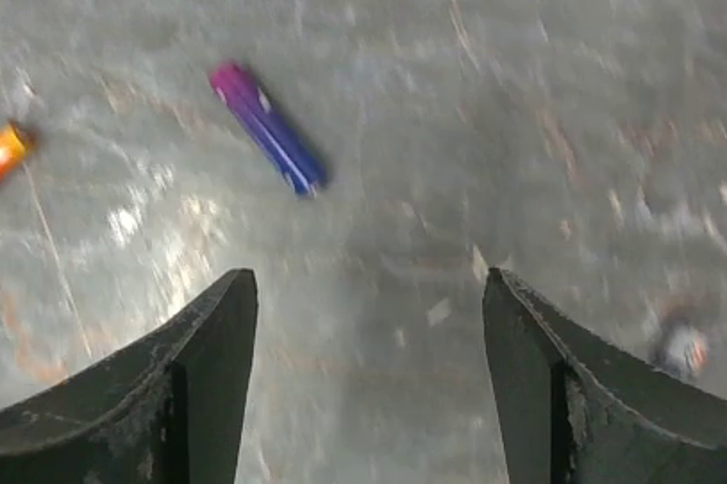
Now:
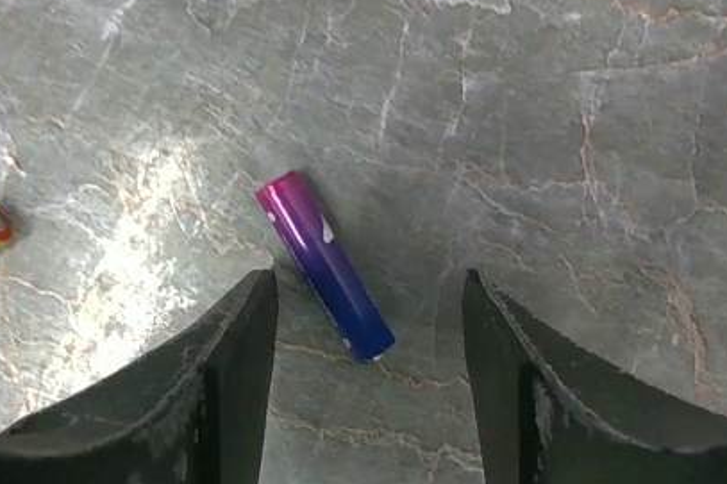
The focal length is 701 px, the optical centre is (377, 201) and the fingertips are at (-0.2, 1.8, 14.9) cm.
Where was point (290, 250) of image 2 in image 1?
[241, 121]
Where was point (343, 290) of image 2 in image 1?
[282, 140]
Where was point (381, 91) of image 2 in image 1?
out of view
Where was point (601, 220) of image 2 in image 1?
[474, 64]
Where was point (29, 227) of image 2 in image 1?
[47, 135]
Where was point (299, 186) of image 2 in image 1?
[239, 70]
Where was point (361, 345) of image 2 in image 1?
[304, 185]
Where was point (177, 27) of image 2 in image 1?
out of view
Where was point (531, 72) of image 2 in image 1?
out of view
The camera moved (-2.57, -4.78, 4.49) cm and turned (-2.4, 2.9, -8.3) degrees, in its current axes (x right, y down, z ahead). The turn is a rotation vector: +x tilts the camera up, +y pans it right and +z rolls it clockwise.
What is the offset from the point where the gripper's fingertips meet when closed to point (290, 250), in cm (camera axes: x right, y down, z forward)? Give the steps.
Same point in image 1: (241, 121)
Lens distortion: small
Without the rotation = (241, 121) rotated by (2.4, -2.9, 8.3) degrees = (218, 68)
Disparity in y = 68 − 250 = -182 px
Pixels from centre = 68 − 201 = -133 px
Depth = (focal length × move down − pixels from centre × move ahead) ÷ disparity = (701 × (-4.78) − (-133) × 4.49) ÷ (-182) = (-3350.78 − (-597.17)) ÷ (-182) = -2753.61 ÷ (-182) = 15.1 cm
Right of the camera = (x − centre x) × depth ÷ focal length = (290 − 377) × 15.1 ÷ 701 = -1.9 cm
Down from the camera = (y − centre y) × depth ÷ focal length = (250 − 201) × 15.1 ÷ 701 = 1.1 cm
From the fingertips = (right, down, depth) − fingertips = (-1.9, 1.1, 15.1) − (-0.2, 1.8, 14.9) = (-1.7, -0.7, 0.2) cm
Between the fingers? maybe
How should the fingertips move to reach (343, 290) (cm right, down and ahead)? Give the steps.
Same point in image 1: (282, 140)
Lens distortion: small
Without the rotation = (282, 140) rotated by (2.4, -2.9, 8.3) degrees = (257, 94)
Disparity in y = 94 − 290 = -196 px
Pixels from centre = 94 − 201 = -107 px
Depth = (focal length × move down − pixels from centre × move ahead) ÷ disparity = (701 × (-4.78) − (-107) × 4.49) ÷ (-196) = (-3350.78 − (-480.43)) ÷ (-196) = -2870.35 ÷ (-196) = 14.6 cm
Right of the camera = (x − centre x) × depth ÷ focal length = (343 − 377) × 14.6 ÷ 701 = -0.7 cm
Down from the camera = (y − centre y) × depth ÷ focal length = (290 − 201) × 14.6 ÷ 701 = 1.9 cm
From the fingertips = (right, down, depth) − fingertips = (-0.7, 1.9, 14.6) − (-0.2, 1.8, 14.9) = (-0.5, 0.1, -0.3) cm
Between the fingers? yes
